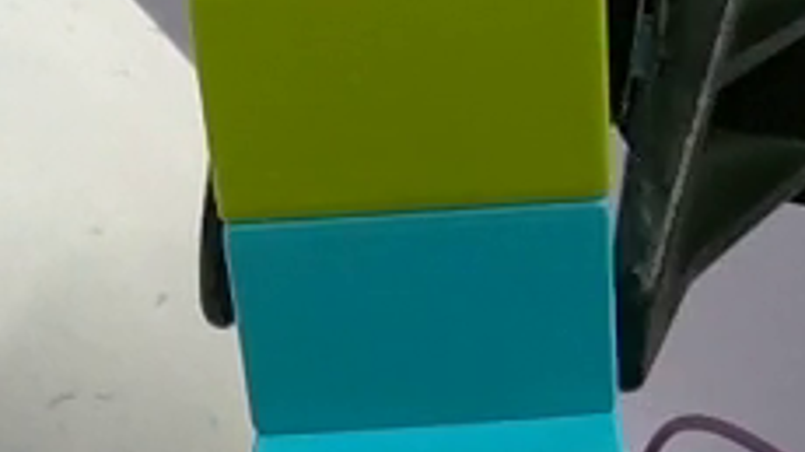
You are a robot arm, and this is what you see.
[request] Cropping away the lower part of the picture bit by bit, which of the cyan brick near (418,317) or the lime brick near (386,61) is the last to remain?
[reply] the lime brick
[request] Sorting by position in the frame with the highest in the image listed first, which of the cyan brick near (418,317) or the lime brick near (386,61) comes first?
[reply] the lime brick
